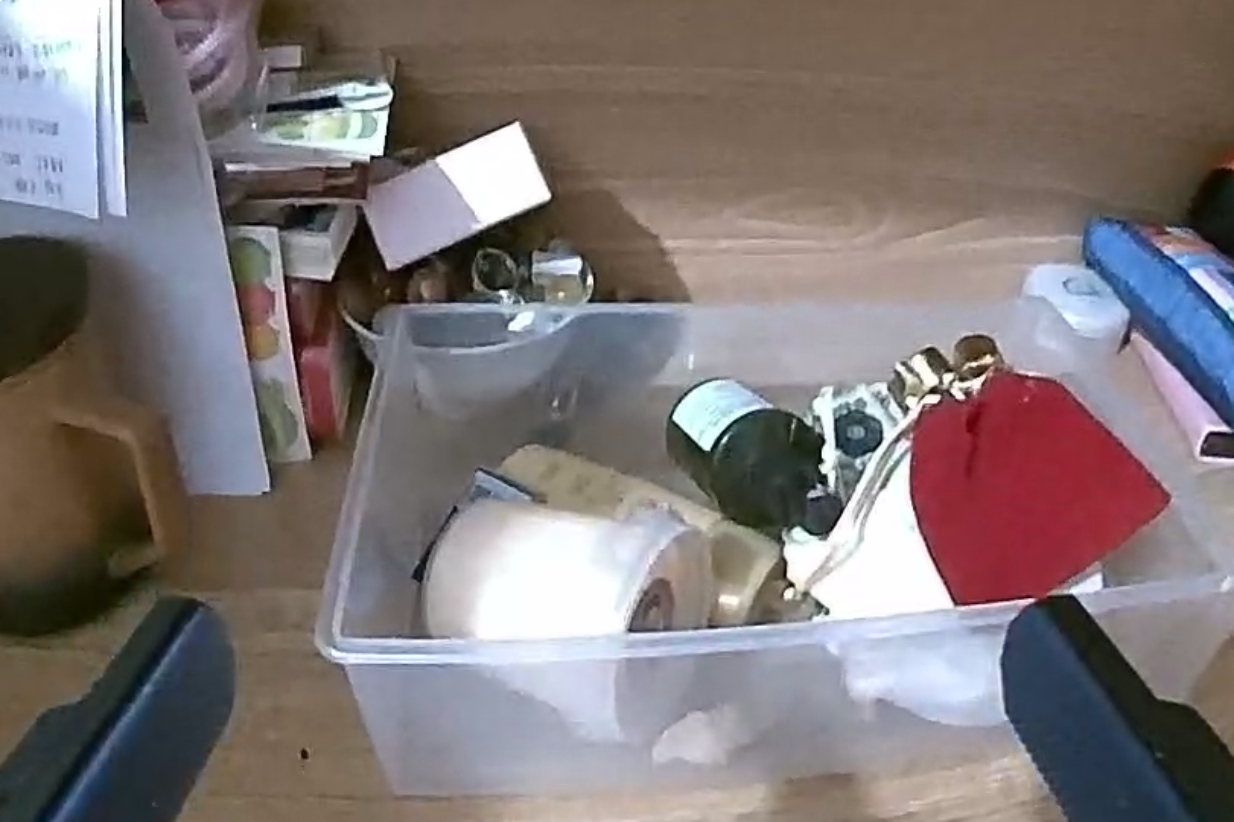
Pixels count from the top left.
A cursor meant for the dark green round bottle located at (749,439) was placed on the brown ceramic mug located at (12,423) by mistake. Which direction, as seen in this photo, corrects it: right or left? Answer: right
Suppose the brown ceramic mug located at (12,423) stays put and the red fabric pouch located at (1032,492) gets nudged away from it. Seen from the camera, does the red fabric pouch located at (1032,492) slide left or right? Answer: right
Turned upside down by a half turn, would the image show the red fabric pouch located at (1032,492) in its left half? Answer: yes
